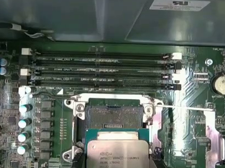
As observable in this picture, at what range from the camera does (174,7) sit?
0.124m

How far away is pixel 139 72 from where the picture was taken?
22.9cm

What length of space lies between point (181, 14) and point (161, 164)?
9.4 centimetres

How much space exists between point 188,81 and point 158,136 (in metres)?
0.066

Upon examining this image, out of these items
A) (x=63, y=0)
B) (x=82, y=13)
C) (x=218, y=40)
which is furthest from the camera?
(x=218, y=40)

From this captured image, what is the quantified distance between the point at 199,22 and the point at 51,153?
0.184 meters

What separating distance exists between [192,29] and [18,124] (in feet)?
0.622

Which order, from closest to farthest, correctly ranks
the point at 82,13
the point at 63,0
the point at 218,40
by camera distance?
1. the point at 63,0
2. the point at 82,13
3. the point at 218,40

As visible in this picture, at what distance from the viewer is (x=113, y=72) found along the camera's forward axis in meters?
0.229

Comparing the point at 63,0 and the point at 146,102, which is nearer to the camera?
the point at 63,0

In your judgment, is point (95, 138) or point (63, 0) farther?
point (95, 138)

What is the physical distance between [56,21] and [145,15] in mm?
65

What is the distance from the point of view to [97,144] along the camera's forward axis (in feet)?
0.501

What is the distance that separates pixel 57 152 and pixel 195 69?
0.553 feet

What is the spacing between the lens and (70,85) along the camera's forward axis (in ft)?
0.741

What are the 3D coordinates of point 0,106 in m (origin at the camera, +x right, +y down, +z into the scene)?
(-0.116, 0.023, 0.225)

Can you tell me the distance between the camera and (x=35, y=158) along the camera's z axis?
0.226m

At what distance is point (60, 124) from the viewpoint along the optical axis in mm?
227

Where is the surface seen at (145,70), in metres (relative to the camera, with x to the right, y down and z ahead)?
(0.033, -0.014, 0.229)

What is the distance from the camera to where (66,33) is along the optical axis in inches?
7.91

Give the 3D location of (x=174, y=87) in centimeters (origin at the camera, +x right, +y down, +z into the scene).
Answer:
(6.1, 0.3, 21.9)

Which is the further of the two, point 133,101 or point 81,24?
point 133,101

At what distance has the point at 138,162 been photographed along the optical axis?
153 mm
